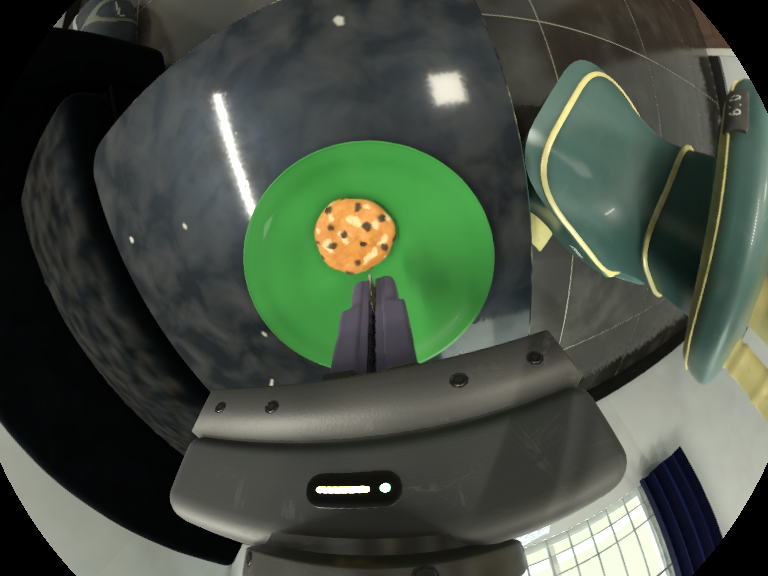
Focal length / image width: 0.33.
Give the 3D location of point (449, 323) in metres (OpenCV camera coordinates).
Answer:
(0.058, 0.031, 0.219)

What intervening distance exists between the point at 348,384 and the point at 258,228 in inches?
5.95

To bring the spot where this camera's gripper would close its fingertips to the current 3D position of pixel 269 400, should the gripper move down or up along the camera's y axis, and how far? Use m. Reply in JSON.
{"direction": "down", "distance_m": 0.029}

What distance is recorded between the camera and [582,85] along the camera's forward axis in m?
0.242

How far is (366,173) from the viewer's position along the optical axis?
0.161 metres

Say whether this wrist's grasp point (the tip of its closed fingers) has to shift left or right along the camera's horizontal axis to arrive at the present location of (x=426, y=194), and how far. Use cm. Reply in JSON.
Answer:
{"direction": "right", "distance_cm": 3.4}

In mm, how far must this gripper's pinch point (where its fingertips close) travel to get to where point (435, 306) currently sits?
81

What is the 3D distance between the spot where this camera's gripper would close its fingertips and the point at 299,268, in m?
0.080

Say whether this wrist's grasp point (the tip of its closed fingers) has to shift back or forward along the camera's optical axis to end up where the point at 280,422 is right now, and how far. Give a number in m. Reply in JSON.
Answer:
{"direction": "back", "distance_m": 0.097}

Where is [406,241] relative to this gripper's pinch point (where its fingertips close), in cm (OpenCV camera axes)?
(2.1, -3.8, 3.8)

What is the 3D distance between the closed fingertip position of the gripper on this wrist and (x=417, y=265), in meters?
0.060

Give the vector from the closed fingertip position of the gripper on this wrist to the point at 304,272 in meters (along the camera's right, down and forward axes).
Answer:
(-0.060, -0.016, 0.047)

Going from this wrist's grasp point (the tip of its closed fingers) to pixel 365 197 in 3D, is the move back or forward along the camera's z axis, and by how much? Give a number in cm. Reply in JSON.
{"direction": "forward", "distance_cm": 2.0}

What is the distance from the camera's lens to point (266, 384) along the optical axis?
273 mm

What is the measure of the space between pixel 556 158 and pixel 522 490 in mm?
458

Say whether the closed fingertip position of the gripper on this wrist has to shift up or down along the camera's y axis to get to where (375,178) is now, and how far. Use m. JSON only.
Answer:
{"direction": "up", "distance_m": 0.078}

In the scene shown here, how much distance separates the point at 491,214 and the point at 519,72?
2.021 ft

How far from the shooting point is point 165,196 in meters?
0.163

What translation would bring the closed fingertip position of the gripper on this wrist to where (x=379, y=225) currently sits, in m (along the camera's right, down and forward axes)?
(0.001, -0.047, 0.022)

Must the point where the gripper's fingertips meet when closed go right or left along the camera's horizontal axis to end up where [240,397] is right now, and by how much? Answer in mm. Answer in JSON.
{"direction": "left", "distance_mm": 40}
